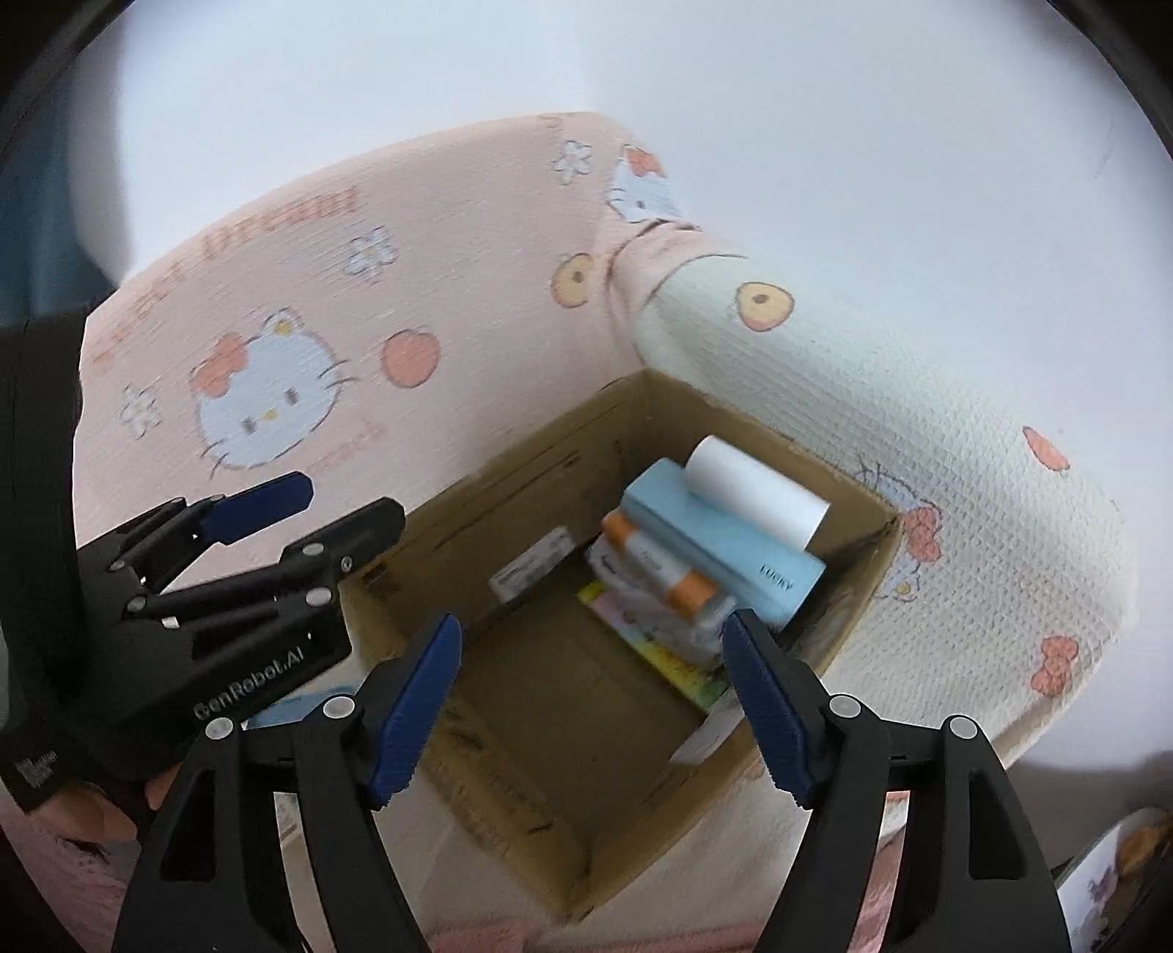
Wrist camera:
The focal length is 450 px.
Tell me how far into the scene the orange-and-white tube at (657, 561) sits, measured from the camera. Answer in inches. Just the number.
13
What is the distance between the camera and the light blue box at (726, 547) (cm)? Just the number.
29
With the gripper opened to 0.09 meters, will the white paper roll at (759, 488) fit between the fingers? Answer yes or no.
yes
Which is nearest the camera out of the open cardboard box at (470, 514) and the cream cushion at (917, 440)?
cream cushion
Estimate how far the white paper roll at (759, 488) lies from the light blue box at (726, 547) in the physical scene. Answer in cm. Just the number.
4
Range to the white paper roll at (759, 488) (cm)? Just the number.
28
